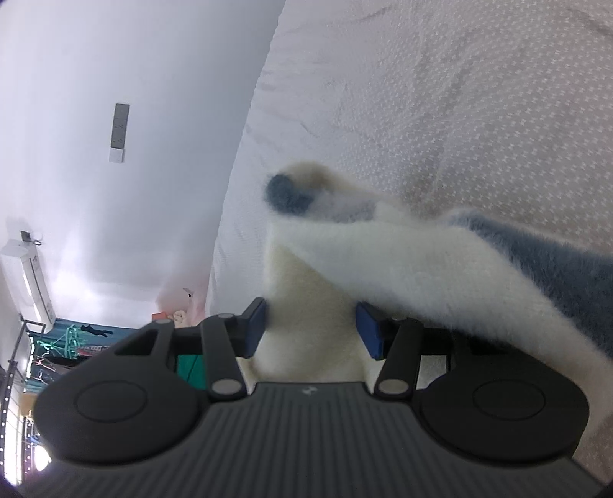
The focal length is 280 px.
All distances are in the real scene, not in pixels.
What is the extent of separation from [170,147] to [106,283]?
108.1 cm

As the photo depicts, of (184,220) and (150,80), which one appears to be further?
(184,220)

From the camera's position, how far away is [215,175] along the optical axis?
1.517m

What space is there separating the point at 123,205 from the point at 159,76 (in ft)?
2.515

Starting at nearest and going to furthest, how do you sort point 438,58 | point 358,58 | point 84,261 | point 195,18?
1. point 438,58
2. point 358,58
3. point 195,18
4. point 84,261

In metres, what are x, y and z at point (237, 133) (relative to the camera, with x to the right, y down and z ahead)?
(-0.391, -0.562, 1.435)

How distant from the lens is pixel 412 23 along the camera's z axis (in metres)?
0.169

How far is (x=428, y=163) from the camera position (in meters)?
0.161

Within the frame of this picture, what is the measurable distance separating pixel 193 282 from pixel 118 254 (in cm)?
56.0

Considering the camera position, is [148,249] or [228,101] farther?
[148,249]

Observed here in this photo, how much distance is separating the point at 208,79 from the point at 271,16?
0.474 meters

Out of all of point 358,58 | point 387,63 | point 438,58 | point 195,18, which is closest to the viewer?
point 438,58

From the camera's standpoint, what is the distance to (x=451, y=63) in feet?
0.466

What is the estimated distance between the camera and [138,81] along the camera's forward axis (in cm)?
111.0

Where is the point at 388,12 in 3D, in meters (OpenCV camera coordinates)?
(0.073, -0.208, 0.194)

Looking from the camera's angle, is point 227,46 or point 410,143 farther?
point 227,46

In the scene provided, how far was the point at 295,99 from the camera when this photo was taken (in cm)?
36.8

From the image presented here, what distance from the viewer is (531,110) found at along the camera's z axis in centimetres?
9.8

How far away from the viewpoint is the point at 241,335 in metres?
0.090

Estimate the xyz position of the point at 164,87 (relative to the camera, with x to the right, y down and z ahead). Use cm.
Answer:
(-75.1, -76.7, 117.7)

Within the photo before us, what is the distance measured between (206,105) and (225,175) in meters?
0.416

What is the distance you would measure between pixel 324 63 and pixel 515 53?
248mm

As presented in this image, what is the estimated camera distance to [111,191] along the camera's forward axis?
1339mm
